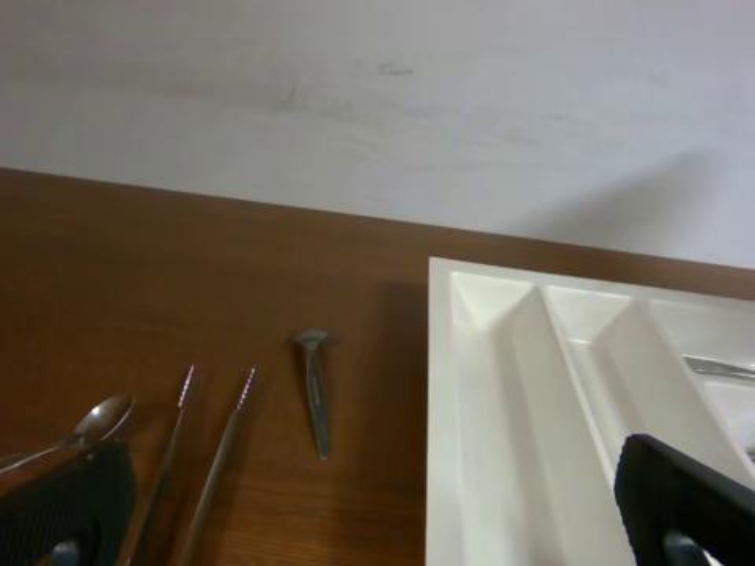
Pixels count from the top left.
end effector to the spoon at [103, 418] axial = 16.7 cm
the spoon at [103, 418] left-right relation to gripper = left
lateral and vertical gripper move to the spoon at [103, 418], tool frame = 16.6 cm to the left / 13.5 cm down
